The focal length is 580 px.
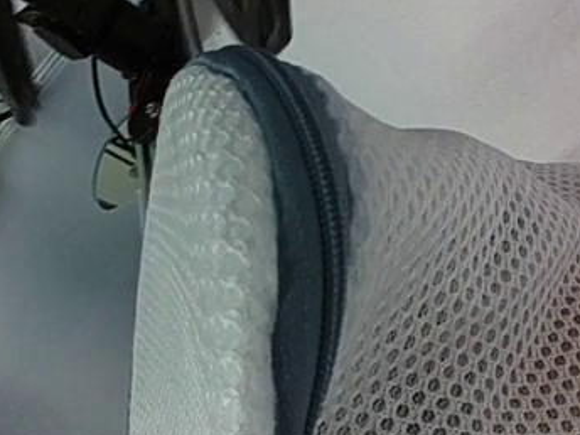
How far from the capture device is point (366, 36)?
1.254 ft

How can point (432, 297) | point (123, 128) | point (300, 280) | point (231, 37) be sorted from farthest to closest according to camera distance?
point (123, 128)
point (231, 37)
point (432, 297)
point (300, 280)

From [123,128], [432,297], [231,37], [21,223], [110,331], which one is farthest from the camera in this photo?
[21,223]

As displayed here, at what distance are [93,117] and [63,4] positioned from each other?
0.188 metres

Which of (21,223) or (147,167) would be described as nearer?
(147,167)

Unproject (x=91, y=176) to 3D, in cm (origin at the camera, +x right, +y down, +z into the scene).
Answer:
(-19.9, -4.2, 55.8)

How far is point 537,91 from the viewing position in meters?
0.287

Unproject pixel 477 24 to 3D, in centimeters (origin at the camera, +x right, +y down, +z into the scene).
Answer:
(11.5, -11.5, 32.5)

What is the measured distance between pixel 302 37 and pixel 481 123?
0.578 ft

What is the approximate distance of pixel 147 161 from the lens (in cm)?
49.2

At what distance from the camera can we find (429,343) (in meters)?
0.103

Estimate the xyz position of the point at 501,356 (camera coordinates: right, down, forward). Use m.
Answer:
(0.043, 0.028, 0.109)

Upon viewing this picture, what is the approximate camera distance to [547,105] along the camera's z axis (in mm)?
281

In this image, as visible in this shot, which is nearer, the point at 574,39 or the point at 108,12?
the point at 574,39

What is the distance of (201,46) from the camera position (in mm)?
513

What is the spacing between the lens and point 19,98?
0.379 feet

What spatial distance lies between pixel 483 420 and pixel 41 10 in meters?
0.446

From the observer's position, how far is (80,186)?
568 mm

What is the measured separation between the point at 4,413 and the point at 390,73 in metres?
0.500

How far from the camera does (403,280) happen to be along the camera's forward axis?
0.330 ft

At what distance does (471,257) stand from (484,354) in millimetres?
19

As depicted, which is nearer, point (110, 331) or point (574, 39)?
point (574, 39)
